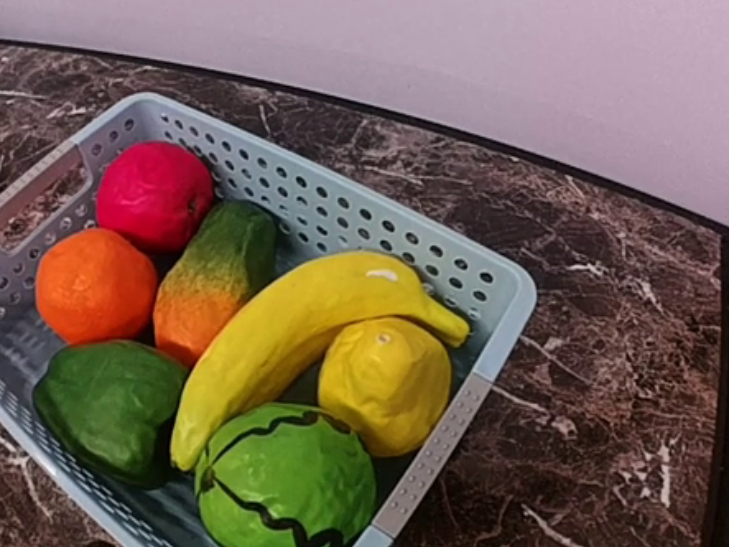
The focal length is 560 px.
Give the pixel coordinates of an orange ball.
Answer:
(96, 284)

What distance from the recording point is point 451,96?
1.542 ft

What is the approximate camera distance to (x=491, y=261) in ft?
0.906

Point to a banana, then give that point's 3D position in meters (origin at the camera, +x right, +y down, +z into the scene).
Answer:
[293, 335], at (-0.034, 0.030, 0.269)

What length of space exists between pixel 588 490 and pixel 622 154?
285 millimetres

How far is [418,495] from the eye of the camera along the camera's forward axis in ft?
0.681

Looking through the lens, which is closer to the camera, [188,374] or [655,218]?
[188,374]

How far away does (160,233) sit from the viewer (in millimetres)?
327

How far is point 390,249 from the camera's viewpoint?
316 millimetres

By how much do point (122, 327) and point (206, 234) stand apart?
72 mm

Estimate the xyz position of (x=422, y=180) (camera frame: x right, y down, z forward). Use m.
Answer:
(0.044, -0.071, 0.427)

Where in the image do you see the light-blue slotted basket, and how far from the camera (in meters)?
(433, 455), 0.217 meters

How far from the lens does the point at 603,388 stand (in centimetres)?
32.4

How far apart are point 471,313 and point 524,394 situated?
6.6 centimetres

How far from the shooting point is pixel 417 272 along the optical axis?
0.310 metres

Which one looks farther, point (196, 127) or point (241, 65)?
point (241, 65)

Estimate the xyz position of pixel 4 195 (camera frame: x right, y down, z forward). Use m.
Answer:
(-0.223, -0.051, 0.299)

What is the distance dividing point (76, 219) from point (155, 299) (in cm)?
10.5

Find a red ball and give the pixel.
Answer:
(153, 195)

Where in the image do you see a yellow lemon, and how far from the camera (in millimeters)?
(384, 381), 245 millimeters

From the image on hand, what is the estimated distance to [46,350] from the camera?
328 millimetres
